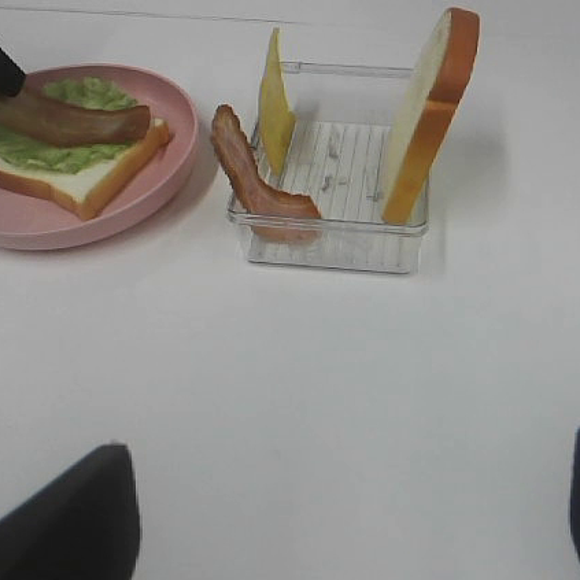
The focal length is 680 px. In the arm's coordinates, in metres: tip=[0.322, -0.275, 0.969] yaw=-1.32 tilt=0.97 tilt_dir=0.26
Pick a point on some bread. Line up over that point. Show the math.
Bread: pixel (443, 69)
Spot straight below the gripper: below the image
Error right in the image ~ 0.066 m
Error up in the image ~ 0.310 m
Image right, in the arm's axes = (cos(yaw), sin(yaw)) = (cos(-1.32), sin(-1.32)) = (0.248, -0.969)
Image up, in the arm's axes = (-sin(yaw), cos(yaw)) = (0.969, 0.248)
Move = error right * image right + error up * image up = 0.066 * (0.248, -0.969) + 0.310 * (0.969, 0.248) = (0.317, 0.013) m
Target = tip + move = (0.322, -0.275) + (0.317, 0.013) = (0.639, -0.262) m
Length of the move = sqrt(0.317**2 + 0.013**2) = 0.317 m
Lined up before the move (within 0.02 m)? 0.317 >= 0.02, so no
